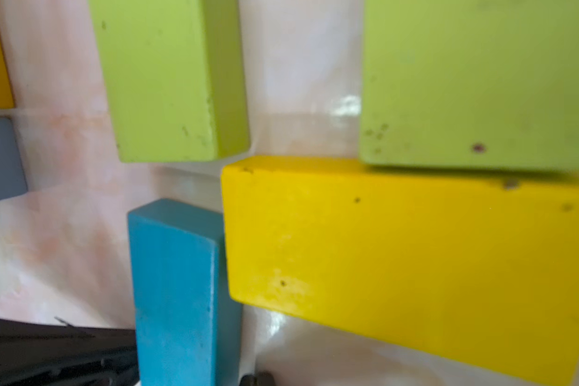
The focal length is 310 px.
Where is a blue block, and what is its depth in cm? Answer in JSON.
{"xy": [187, 310], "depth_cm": 8.2}
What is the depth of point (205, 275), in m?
0.077
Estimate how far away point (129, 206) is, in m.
0.105
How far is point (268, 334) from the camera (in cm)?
9.3
